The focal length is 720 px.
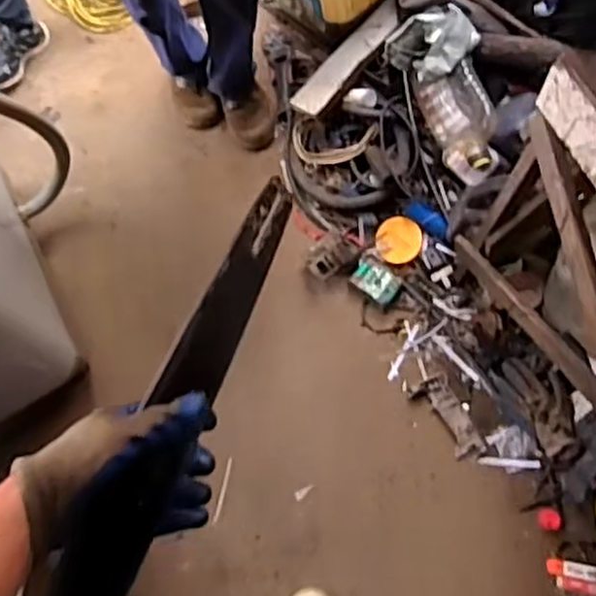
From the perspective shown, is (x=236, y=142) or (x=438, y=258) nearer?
(x=438, y=258)

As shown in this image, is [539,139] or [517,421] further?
[517,421]

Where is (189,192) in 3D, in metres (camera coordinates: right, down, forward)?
(-0.250, -0.248, 1.654)

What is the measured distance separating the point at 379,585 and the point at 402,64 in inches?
40.54

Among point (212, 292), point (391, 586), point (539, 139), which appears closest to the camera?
point (212, 292)

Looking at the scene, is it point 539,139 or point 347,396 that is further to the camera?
point 347,396

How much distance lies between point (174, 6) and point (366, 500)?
1067 mm

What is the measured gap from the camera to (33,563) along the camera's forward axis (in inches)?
19.77

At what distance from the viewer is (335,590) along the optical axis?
4.595 ft

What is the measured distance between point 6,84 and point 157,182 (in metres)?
0.594

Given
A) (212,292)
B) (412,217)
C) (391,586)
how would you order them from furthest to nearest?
(412,217) > (391,586) > (212,292)

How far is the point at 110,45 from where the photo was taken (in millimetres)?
1942

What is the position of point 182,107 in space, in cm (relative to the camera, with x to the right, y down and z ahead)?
(-27.3, -45.5, 166.5)

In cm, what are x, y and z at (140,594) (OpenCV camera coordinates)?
(-28.3, 52.4, 139.7)

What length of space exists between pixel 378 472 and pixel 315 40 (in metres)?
1.004

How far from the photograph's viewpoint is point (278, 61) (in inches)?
65.33

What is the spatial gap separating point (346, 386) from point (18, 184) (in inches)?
33.66

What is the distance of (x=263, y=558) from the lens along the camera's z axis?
4.676ft

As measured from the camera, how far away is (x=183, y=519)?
0.576 m

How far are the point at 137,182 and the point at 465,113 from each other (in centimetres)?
75.2

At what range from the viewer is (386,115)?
1.529 meters

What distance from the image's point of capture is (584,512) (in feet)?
4.489

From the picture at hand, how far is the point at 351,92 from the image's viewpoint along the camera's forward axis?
1554 mm
